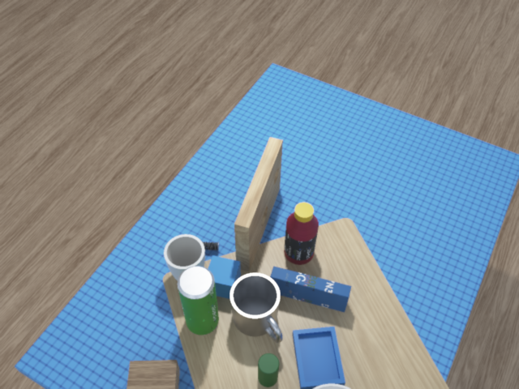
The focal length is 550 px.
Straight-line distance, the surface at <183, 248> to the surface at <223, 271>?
8.0 cm
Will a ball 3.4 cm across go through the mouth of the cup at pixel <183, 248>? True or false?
true
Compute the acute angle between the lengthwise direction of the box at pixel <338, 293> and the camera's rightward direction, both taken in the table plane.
16°
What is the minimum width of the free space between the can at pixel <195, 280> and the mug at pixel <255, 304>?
2.1 cm
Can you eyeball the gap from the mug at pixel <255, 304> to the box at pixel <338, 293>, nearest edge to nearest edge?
1.0 cm
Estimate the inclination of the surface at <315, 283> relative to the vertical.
89°
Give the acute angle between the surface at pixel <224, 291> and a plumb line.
0°
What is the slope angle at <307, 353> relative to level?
0°
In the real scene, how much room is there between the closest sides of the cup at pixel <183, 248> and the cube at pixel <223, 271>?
0.8 cm
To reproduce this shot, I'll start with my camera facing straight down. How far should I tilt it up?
37°
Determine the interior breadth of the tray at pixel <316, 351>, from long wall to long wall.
5.3 cm
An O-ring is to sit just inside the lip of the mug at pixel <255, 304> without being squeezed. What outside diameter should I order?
6.8 cm
